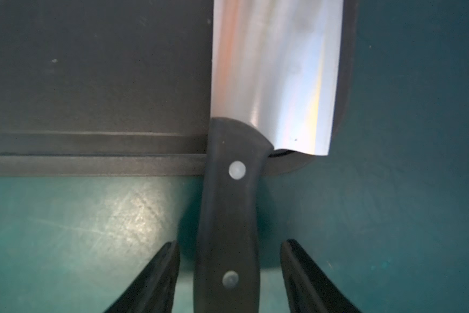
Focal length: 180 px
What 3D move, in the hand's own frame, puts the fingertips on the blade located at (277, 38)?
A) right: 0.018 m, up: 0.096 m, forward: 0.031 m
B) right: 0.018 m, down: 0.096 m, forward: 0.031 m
A
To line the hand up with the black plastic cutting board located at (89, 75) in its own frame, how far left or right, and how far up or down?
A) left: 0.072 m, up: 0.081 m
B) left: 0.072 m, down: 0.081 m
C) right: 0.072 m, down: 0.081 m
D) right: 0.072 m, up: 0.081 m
A
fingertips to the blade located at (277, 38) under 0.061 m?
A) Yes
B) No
B
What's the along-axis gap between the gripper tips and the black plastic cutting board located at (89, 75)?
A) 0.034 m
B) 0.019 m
A
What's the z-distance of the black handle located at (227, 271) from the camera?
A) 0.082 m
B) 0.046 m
A
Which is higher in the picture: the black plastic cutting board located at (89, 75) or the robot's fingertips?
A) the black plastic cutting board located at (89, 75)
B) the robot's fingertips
A
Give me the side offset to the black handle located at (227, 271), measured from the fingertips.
left: 0.004 m
